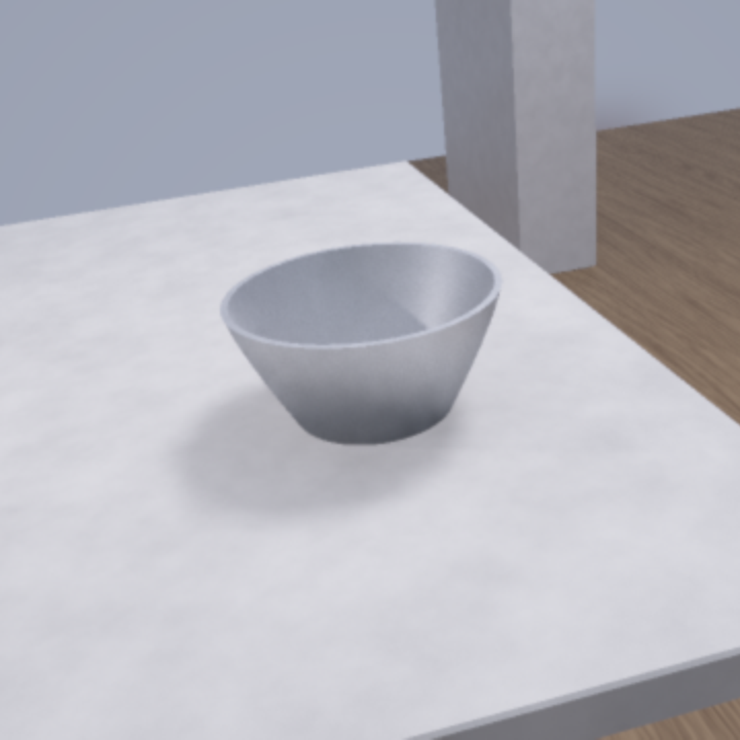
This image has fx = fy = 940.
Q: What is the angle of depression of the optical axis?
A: 26°
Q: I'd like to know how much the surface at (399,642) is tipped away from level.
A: 0°
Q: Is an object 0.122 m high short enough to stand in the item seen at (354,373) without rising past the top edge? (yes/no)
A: no
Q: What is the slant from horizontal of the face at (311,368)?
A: 70°
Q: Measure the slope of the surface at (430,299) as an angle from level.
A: 66°
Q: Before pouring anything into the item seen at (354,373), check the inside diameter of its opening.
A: 0.169 m
